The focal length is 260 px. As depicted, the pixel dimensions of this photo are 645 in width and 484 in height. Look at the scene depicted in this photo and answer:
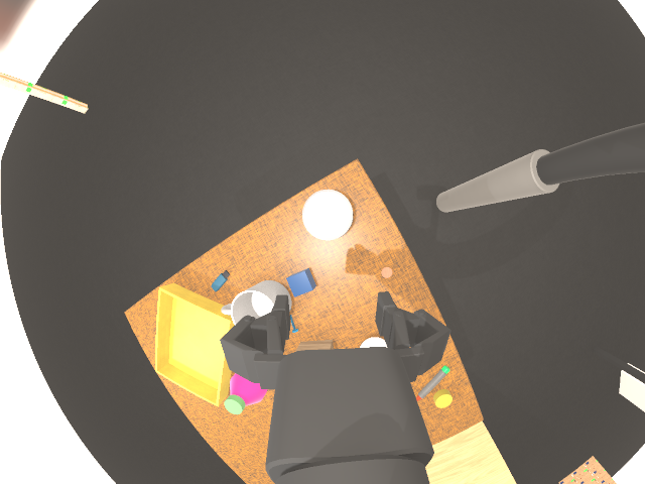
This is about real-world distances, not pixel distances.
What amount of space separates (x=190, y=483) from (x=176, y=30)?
372.1 cm

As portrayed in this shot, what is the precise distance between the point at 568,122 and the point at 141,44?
2997 mm

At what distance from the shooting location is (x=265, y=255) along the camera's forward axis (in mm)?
482

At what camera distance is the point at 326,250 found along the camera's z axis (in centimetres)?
46.6

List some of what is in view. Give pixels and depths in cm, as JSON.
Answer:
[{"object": "plug", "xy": [220, 280], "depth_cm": 49.0}, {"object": "mug", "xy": [255, 300], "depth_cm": 48.6}, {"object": "can", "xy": [328, 215], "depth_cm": 42.7}, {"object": "cylinder", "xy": [442, 398], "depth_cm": 42.6}, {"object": "bin", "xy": [191, 343], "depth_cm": 51.7}, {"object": "block", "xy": [301, 282], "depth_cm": 43.8}]

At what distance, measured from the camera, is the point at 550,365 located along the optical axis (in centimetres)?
100.3

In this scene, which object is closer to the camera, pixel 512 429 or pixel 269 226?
pixel 269 226

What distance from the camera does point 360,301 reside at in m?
0.461

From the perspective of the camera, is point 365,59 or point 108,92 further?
point 108,92

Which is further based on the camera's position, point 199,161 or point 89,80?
point 89,80

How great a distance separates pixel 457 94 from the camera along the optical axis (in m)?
1.030

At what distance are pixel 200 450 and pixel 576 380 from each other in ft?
8.878

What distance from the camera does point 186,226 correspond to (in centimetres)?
126.0

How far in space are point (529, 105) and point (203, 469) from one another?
3.331 m

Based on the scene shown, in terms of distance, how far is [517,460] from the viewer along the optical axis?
1.035 metres

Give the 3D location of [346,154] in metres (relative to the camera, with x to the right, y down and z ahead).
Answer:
(0.106, -0.390, 1.126)

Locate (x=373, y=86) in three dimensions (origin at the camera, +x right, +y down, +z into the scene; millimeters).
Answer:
(244, -747, 1089)

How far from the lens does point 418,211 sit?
1093mm
